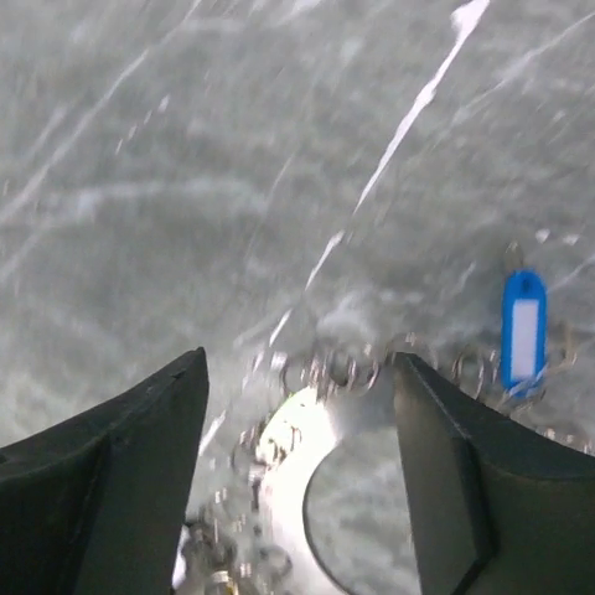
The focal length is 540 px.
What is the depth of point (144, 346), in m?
0.256
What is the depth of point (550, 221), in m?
0.210
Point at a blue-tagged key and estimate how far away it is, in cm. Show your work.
Location: (522, 358)
Edges: (522, 397), (526, 268)
Apparent span = sqrt((526 - 522)**2 + (397 - 268)**2) = 129 px
Actual span ~ 5.2 cm
Depth = focal length * actual span / apparent span = 540 * 5.2 / 129 = 21.8 cm
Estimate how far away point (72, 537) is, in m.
0.068
